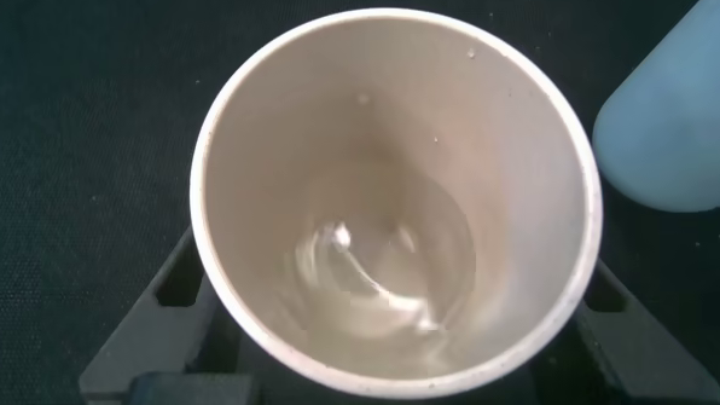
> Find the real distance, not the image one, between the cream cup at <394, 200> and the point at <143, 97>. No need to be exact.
14cm
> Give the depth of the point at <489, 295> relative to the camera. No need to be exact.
10cm
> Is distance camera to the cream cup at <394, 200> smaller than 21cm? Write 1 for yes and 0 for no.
1
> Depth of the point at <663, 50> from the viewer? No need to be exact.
14cm
